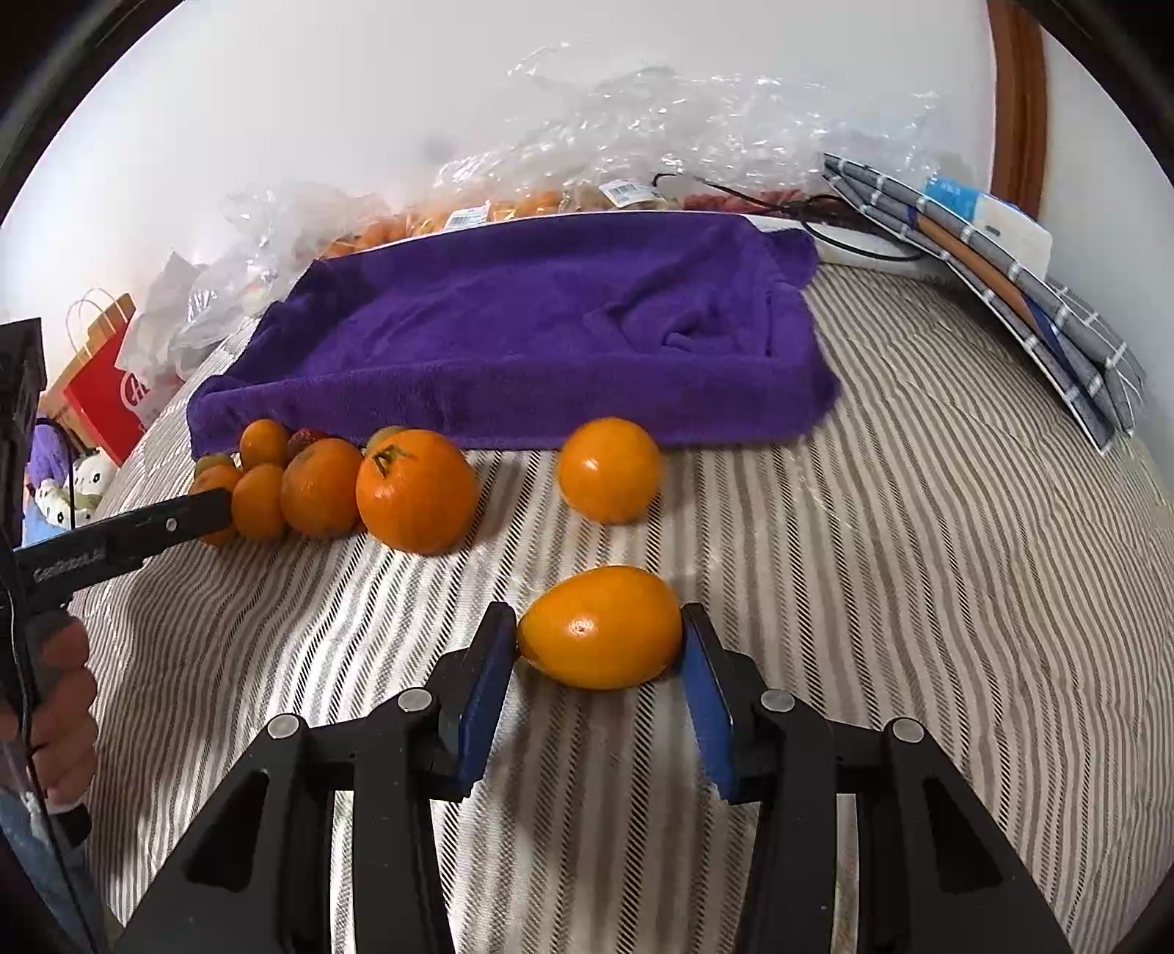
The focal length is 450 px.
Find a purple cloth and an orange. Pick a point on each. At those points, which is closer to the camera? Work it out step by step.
Purple cloth: at (674, 323), depth ≈ 21.3 cm
Orange: at (609, 465), depth ≈ 13.7 cm
Depths: 13.7 < 21.3
Answer: orange
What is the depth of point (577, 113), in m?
0.340
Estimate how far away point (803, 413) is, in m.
0.156
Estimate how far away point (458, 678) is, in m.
0.081
